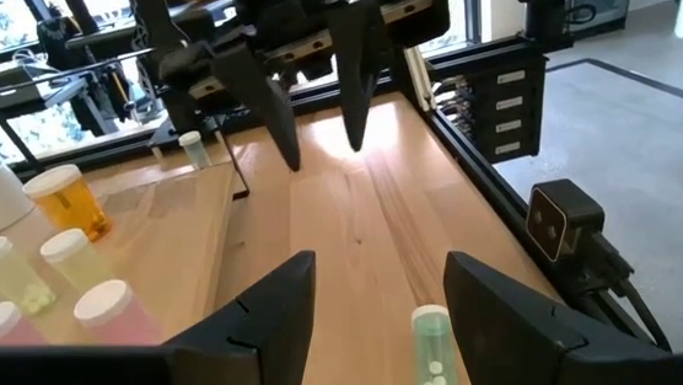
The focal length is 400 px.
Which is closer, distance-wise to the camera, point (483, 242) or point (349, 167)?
point (483, 242)

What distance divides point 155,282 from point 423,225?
0.230m

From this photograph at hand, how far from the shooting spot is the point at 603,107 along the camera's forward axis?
2173 mm

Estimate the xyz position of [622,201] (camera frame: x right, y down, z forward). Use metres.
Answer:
(1.083, 0.033, 1.515)

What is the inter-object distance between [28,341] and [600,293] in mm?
357

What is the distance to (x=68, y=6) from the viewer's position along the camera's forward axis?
1.113 metres

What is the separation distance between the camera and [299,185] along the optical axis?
1.548 ft

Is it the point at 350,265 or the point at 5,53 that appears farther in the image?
the point at 5,53

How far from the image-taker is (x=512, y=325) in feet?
0.232

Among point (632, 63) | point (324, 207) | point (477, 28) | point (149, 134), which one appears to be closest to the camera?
point (324, 207)

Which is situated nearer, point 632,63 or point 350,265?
point 350,265

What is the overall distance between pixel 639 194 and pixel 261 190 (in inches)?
64.30

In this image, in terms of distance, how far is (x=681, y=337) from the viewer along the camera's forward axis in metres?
1.026

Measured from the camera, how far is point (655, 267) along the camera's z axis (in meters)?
1.227

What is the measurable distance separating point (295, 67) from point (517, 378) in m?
0.231

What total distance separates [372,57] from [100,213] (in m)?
0.317

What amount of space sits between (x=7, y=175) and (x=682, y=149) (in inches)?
89.50

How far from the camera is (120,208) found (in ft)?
1.397

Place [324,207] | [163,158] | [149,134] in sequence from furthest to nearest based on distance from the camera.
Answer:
[149,134]
[163,158]
[324,207]

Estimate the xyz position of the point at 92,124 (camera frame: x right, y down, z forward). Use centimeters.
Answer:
(-131.0, -35.5, 209.8)

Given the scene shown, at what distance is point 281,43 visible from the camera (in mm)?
251

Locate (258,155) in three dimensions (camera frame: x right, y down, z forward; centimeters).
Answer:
(-11.7, -5.2, 56.7)

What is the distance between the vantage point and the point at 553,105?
2.333 m
